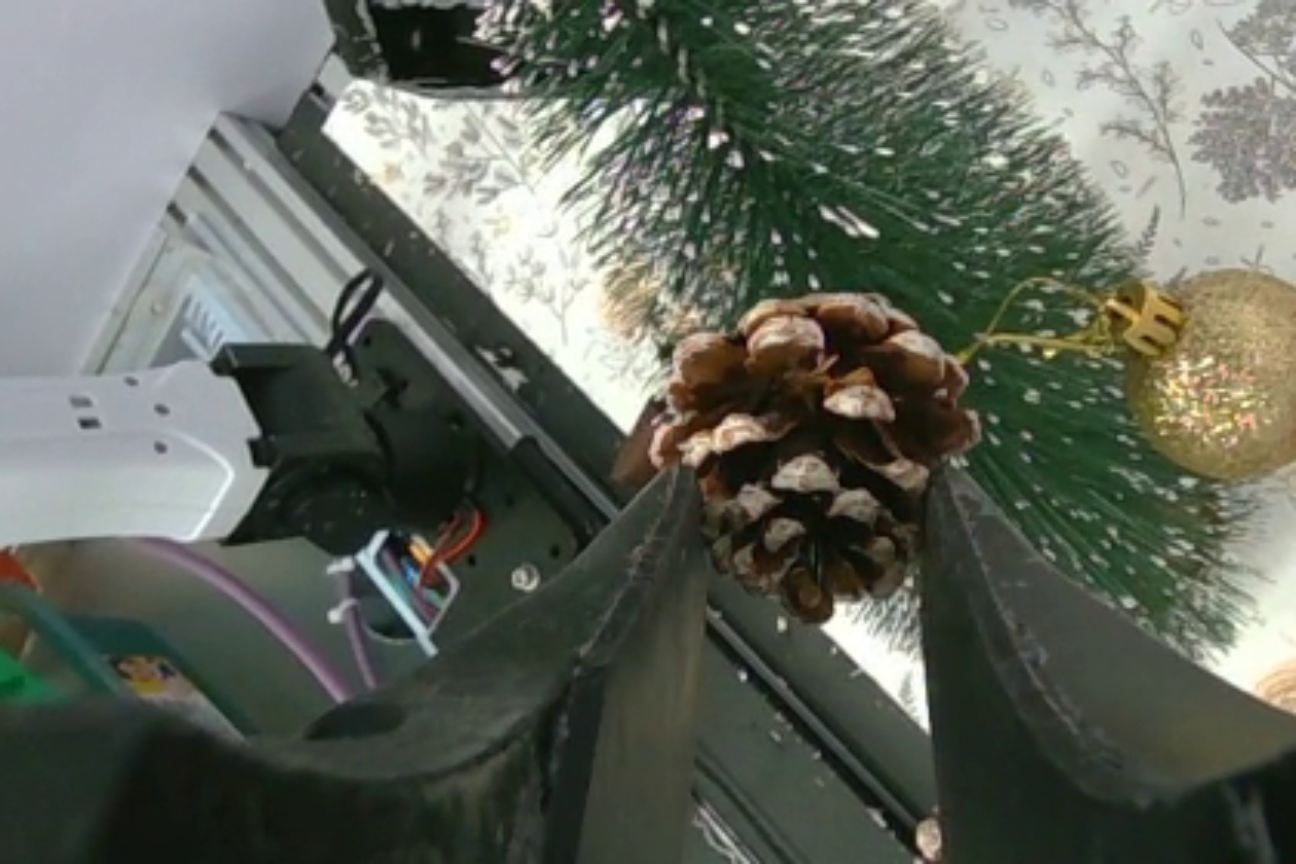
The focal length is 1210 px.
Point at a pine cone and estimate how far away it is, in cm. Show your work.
Pixel: (813, 421)
Endpoints: (735, 574), (875, 299)
Size in the image = sqrt((875 - 735)**2 + (574 - 299)**2) = 309 px
Real size ~ 3.5 cm
Distance = focal length * real size / size in the image = 1210 * 3.5 / 309 = 13.7 cm
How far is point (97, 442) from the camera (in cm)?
45.3
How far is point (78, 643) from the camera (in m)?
0.667
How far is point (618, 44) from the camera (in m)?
0.179
